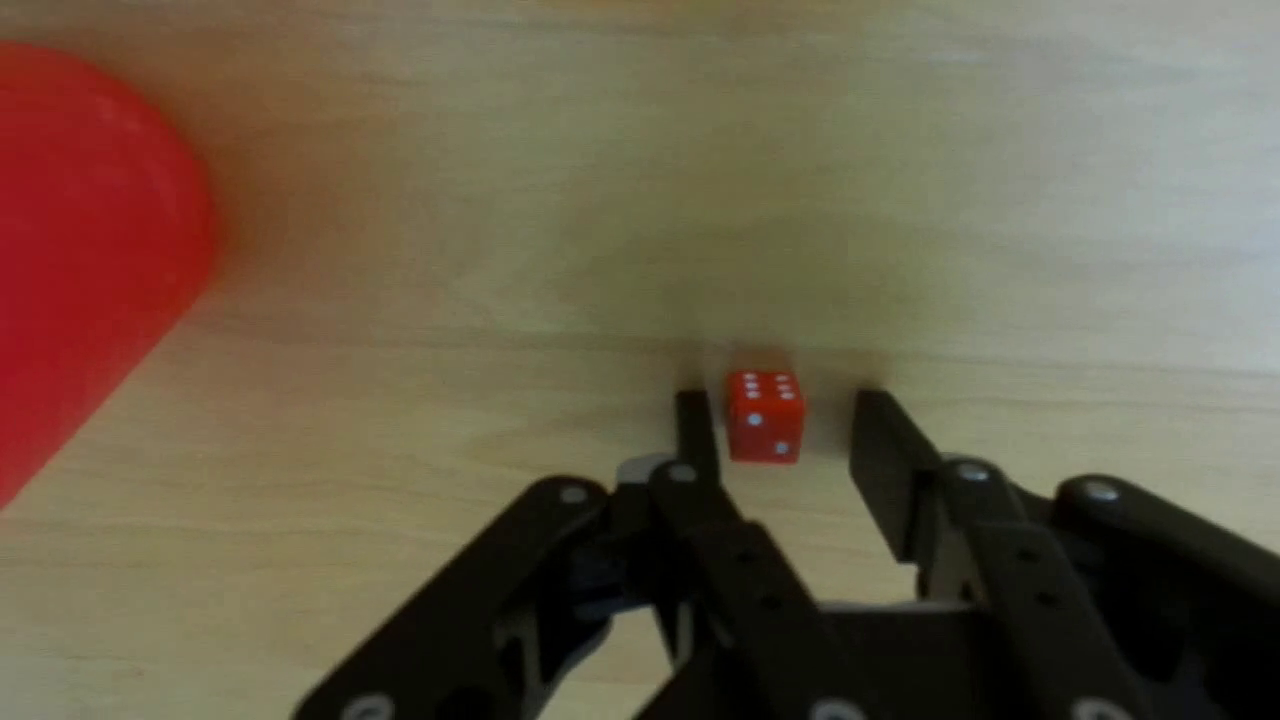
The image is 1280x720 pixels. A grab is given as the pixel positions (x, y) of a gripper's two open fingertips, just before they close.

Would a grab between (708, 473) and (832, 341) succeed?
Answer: Yes

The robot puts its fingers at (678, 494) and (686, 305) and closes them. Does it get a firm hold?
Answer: No

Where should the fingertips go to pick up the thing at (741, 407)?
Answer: [[677, 404], [840, 407]]

